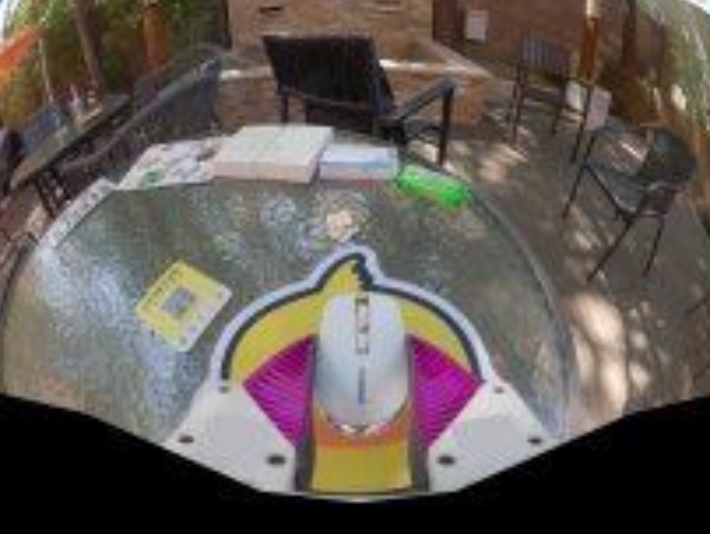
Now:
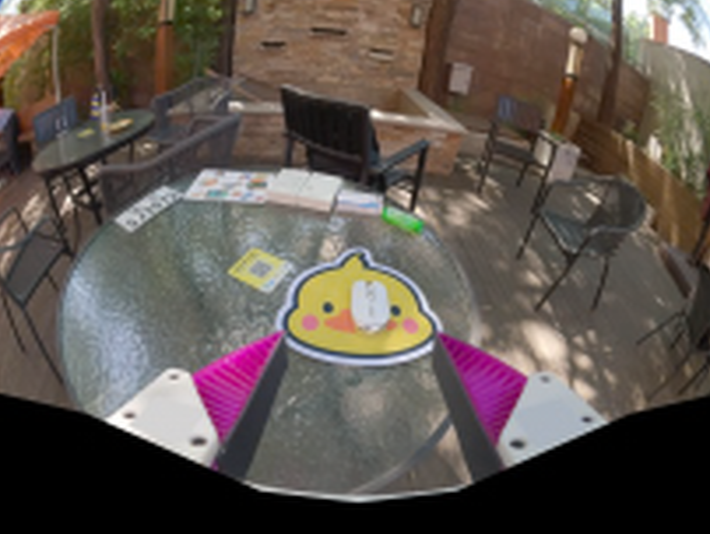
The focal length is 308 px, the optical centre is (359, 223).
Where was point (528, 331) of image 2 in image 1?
[583, 307]
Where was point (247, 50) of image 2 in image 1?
[244, 19]
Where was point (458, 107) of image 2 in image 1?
[478, 54]
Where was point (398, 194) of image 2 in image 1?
[423, 149]
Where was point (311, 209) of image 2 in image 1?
[281, 180]
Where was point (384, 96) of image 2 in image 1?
[397, 48]
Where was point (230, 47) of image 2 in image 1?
[225, 20]
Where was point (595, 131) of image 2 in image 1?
[621, 78]
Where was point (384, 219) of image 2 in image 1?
[400, 186]
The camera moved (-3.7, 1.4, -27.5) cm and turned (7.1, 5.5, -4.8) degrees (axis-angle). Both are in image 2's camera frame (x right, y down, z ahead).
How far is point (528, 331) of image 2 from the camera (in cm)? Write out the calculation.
In image 1: (583, 307)
Lens distortion: too large to triangulate
Estimated depth ~ 133.6 cm
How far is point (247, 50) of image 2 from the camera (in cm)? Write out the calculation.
In image 1: (244, 19)
Lens distortion: too large to triangulate
Estimated depth ~ 353.4 cm
